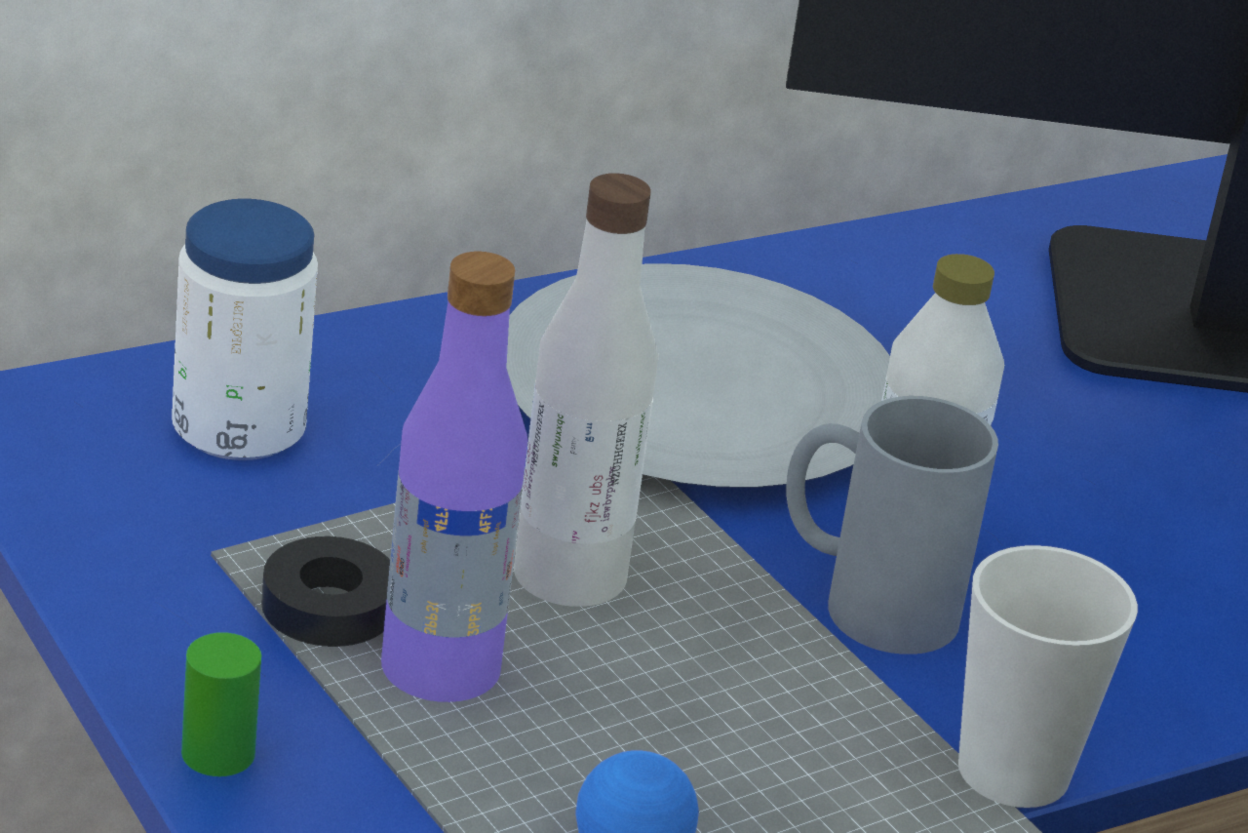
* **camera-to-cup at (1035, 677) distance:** 1.5 m.
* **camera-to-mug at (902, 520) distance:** 1.6 m.
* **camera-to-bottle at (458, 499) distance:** 1.5 m.
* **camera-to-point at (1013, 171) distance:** 2.4 m.
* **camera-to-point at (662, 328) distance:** 1.9 m.
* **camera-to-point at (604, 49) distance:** 2.1 m.
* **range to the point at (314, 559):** 1.6 m.
